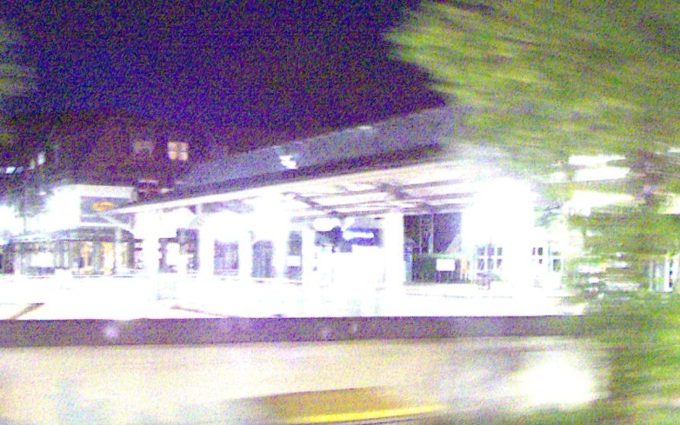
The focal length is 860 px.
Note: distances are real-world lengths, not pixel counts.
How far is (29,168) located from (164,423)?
211ft

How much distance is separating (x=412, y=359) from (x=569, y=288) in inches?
60.9

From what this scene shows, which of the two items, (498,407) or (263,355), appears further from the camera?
(498,407)

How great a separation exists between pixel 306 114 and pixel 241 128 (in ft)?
23.9

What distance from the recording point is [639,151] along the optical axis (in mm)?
7720

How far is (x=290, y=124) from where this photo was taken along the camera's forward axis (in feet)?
239

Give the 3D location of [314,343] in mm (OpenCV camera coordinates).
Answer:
(-225, 1064, 7162)

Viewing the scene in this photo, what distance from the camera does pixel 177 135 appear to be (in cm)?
6203

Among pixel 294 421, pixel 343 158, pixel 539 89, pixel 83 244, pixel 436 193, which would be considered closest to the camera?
pixel 294 421

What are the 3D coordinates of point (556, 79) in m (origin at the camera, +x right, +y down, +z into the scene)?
(1.63, -0.96, 6.84)

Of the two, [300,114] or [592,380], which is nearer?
[592,380]

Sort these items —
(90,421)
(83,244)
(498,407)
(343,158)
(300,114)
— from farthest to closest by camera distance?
1. (300,114)
2. (83,244)
3. (343,158)
4. (498,407)
5. (90,421)

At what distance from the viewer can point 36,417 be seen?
5.84m

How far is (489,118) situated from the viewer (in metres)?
7.41

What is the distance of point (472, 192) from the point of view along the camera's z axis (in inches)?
235

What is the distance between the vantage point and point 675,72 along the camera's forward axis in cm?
653

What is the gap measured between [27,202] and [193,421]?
210ft

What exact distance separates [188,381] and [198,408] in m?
0.24

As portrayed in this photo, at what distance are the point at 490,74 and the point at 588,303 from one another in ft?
6.78

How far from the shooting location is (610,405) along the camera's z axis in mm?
7350

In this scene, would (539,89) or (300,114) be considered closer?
(539,89)

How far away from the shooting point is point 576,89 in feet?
27.2

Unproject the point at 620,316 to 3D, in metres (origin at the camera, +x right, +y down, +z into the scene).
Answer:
(2.35, 0.86, 7.49)
